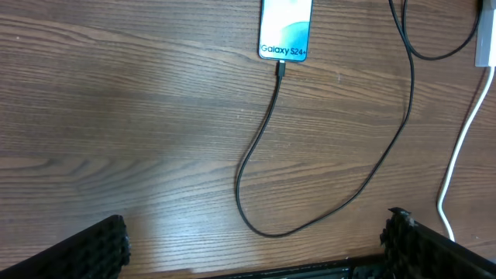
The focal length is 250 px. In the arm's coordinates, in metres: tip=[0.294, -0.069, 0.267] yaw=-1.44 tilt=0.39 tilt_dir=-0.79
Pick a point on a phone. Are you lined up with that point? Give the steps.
Phone: at (287, 14)
Spot straight below the gripper: (185, 121)
Error right in the image ≈ 0.143 m
Error up in the image ≈ 0.149 m
Image right, in the arm's axes = (cos(yaw), sin(yaw)) = (cos(-1.44), sin(-1.44)) = (0.130, -0.991)
Image up, in the arm's axes = (-sin(yaw), cos(yaw)) = (0.991, 0.130)
Move = error right · image right + error up · image up = 0.143 · (0.130, -0.991) + 0.149 · (0.991, 0.130) = (0.166, -0.122) m
New position = tip + move = (0.294, -0.069) + (0.166, -0.122) = (0.460, -0.191) m
Length of the move = √(0.166² + (-0.122)²) = 0.206 m
Lined up (within 0.02 m)? 0.206 ≥ 0.02, so no
